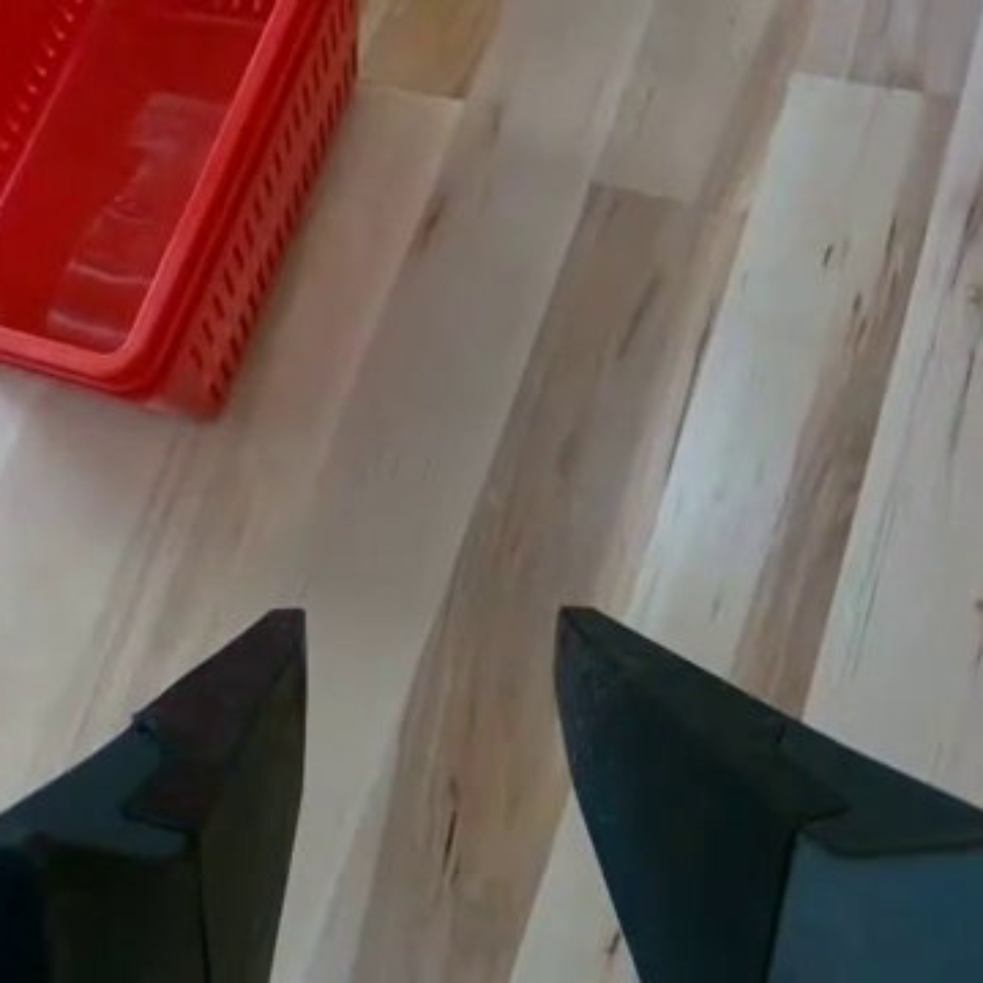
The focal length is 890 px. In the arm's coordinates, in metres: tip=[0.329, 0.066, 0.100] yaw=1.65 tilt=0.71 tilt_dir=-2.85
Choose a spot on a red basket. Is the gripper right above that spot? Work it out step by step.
Red basket: pixel (72, 178)
Spot straight below the gripper: (491, 730)
Offset right in the picture ~ -0.118 m
Offset up in the picture ~ 0.166 m
Picture right, in the arm's axes = (cos(yaw), sin(yaw)) = (cos(1.65), sin(1.65)) = (-0.079, 0.997)
Picture up, in the arm's axes = (-sin(yaw), cos(yaw)) = (-0.997, -0.079)
Move = offset right * picture right + offset up * picture up = -0.118 * (-0.079, 0.997) + 0.166 * (-0.997, -0.079) = (-0.156, -0.131) m
Target = tip + move = (0.329, 0.066) + (-0.156, -0.131) = (0.173, -0.065) m
Distance to move = sqrt((-0.156)**2 + (-0.131)**2) = 0.204 m
Lined up (within 0.02 m)? 0.204 >= 0.02, so no
